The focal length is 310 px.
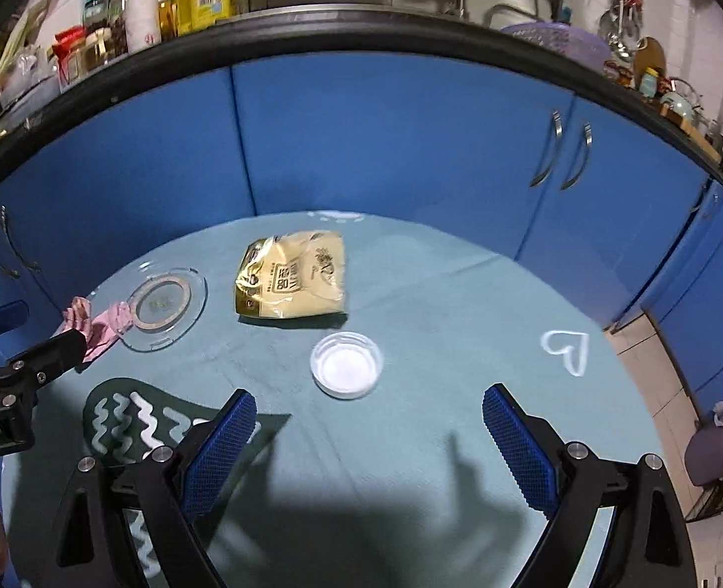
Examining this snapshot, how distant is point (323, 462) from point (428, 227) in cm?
21.9

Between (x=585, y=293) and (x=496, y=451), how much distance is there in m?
0.672

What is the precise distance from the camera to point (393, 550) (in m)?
0.107

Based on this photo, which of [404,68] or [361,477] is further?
[404,68]

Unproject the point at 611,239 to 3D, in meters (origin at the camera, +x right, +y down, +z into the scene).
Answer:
(0.509, -0.117, 0.463)

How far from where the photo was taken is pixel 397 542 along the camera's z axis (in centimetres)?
11.0

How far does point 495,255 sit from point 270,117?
0.764 feet

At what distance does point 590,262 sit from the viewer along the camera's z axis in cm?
50.9

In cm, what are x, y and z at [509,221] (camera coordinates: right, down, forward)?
(20.3, -10.1, 37.9)

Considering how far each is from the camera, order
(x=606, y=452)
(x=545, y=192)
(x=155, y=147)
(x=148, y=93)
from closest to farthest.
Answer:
(x=606, y=452)
(x=148, y=93)
(x=155, y=147)
(x=545, y=192)

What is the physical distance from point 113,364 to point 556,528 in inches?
10.24

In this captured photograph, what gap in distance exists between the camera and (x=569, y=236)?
0.431 meters

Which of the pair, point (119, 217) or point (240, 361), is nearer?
point (240, 361)

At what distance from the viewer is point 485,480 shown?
0.426 ft

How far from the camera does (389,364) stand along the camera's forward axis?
7.04 inches

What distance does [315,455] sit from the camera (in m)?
0.141

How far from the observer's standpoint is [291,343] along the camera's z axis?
0.615 feet

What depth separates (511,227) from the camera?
389 mm

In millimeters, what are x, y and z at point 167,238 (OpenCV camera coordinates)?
(-214, -62, 284)

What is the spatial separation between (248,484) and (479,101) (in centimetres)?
35.8

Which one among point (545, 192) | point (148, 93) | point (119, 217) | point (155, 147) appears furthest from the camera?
point (545, 192)

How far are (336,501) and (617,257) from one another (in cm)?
74.6

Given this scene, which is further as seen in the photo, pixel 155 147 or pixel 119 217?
pixel 119 217
